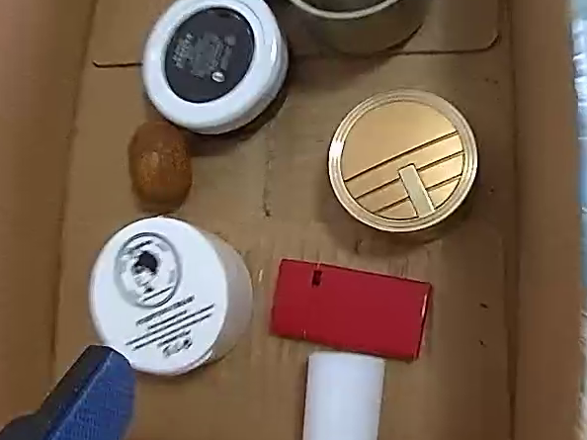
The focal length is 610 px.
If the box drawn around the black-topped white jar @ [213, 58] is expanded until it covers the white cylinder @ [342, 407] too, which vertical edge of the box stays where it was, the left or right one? left
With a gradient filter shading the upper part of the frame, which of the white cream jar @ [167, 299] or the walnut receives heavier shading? the walnut
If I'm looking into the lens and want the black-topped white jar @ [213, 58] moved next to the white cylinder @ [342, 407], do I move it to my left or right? left
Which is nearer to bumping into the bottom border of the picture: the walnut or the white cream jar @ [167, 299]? the white cream jar
